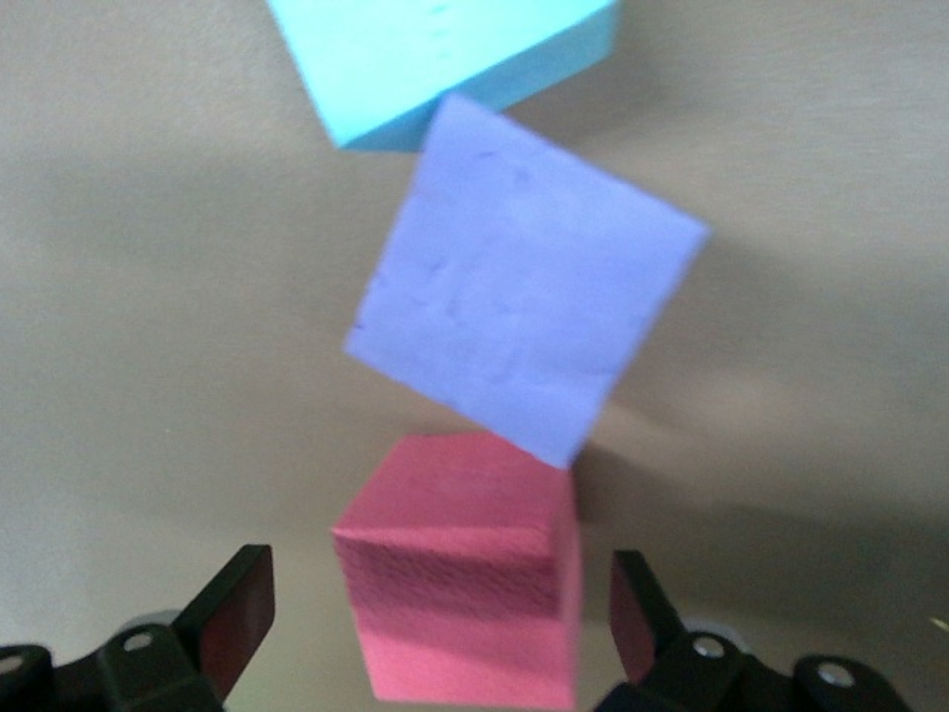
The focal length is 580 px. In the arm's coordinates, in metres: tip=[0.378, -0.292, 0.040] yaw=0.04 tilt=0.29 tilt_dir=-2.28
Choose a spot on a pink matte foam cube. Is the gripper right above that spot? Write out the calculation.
Pink matte foam cube: pixel (455, 545)
Spot straight below the gripper: (443, 579)
Error right in the image ≈ 0.007 m
Error up in the image ≈ 0.021 m
Image right, in the arm's axes = (cos(yaw), sin(yaw)) = (cos(0.04), sin(0.04)) = (0.999, 0.040)
Image up, in the arm's axes = (-sin(yaw), cos(yaw)) = (-0.040, 0.999)
Move = error right × image right + error up × image up = 0.007 × (0.999, 0.040) + 0.021 × (-0.040, 0.999) = (0.006, 0.021) m
Target = tip + move = (0.378, -0.292) + (0.006, 0.021) = (0.384, -0.271) m
Length of the move = √(0.006² + 0.021²) = 0.022 m
Lined up (within 0.02 m)? 0.022 ≥ 0.02, so no
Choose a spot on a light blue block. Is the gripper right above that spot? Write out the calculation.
Light blue block: pixel (377, 60)
Spot straight below the gripper: (443, 579)
Error right in the image ≈ -0.006 m
Error up in the image ≈ 0.132 m
Image right, in the arm's axes = (cos(yaw), sin(yaw)) = (cos(0.04), sin(0.04)) = (0.999, 0.040)
Image up, in the arm's axes = (-sin(yaw), cos(yaw)) = (-0.040, 0.999)
Move = error right × image right + error up × image up = -0.006 × (0.999, 0.040) + 0.132 × (-0.040, 0.999) = (-0.011, 0.132) m
Target = tip + move = (0.378, -0.292) + (-0.011, 0.132) = (0.367, -0.160) m
Length of the move = √((-0.011)² + 0.132²) = 0.132 m
Lined up (within 0.02 m)? 0.132 ≥ 0.02, so no
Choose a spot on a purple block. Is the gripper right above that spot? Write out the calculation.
Purple block: pixel (528, 270)
Spot straight below the gripper: (443, 579)
Error right in the image ≈ 0.026 m
Error up in the image ≈ 0.091 m
Image right, in the arm's axes = (cos(yaw), sin(yaw)) = (cos(0.04), sin(0.04)) = (0.999, 0.040)
Image up, in the arm's axes = (-sin(yaw), cos(yaw)) = (-0.040, 0.999)
Move = error right × image right + error up × image up = 0.026 × (0.999, 0.040) + 0.091 × (-0.040, 0.999) = (0.022, 0.092) m
Target = tip + move = (0.378, -0.292) + (0.022, 0.092) = (0.400, -0.200) m
Length of the move = √(0.022² + 0.092²) = 0.095 m
Lined up (within 0.02 m)? 0.095 ≥ 0.02, so no
